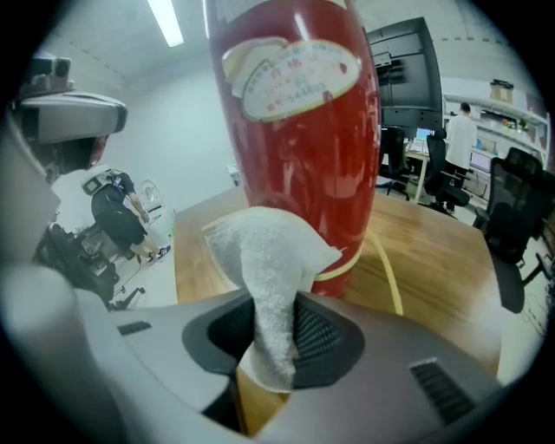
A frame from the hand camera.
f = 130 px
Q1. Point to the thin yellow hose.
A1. [387, 268]

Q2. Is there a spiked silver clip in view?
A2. No.

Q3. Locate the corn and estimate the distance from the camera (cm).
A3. Not in this picture.

